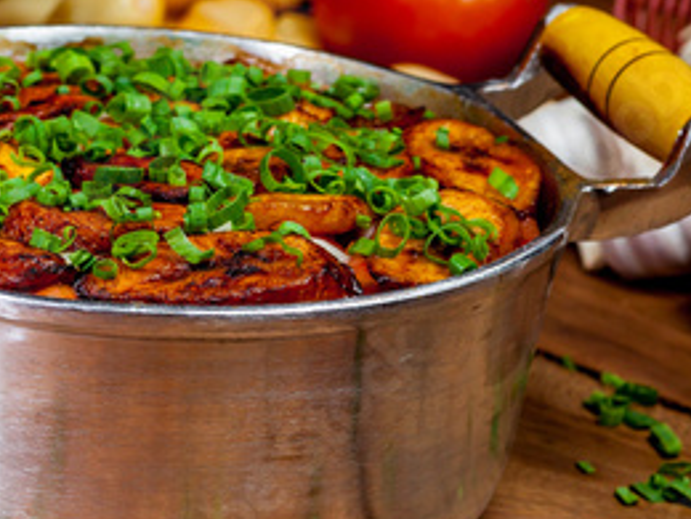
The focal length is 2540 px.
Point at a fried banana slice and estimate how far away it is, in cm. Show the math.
Location: (229, 275)
Edges: (78, 283), (346, 270)
Span in pixels = sqrt((346 - 78)**2 + (283 - 270)**2) = 268 px
Actual span ~ 6.1 cm
Depth = focal length * actual span / span in pixels = 2540 * 6.1 / 268 = 57.8 cm
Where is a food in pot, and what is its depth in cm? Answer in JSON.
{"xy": [147, 176], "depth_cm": 62.8}
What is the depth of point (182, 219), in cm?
60.7
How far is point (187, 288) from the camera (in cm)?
57.7
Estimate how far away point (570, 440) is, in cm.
68.2
